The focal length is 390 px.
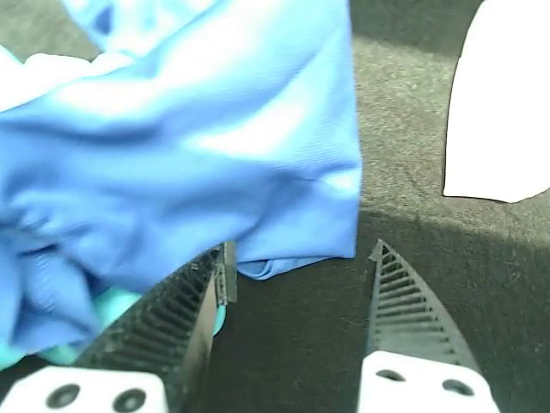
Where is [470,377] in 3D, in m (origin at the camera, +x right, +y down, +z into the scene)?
(0.040, 0.035, 0.077)

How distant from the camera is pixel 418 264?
0.240 meters

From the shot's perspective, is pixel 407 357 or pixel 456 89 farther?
pixel 456 89

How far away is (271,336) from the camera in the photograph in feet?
0.837

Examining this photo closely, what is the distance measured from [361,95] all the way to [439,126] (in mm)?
48

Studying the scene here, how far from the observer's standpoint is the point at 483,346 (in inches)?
9.91

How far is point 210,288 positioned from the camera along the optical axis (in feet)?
0.382

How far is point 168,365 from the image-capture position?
0.275ft

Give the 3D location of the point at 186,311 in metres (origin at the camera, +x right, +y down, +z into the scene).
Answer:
(-0.020, 0.028, 0.101)

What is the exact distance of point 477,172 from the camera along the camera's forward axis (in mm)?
229

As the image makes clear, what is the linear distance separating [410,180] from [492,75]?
72 millimetres

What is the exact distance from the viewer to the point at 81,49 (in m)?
0.211

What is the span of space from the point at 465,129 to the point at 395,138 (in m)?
0.039

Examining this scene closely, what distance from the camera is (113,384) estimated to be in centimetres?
7.3

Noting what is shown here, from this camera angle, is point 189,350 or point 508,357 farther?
point 508,357

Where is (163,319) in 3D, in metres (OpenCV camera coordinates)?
(-0.025, 0.029, 0.097)

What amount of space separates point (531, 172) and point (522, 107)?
0.038 meters

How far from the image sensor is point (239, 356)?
25.9 centimetres

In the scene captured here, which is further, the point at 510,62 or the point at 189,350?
the point at 510,62

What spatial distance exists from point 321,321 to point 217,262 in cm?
14.5

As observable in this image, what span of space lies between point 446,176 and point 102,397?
0.214 metres
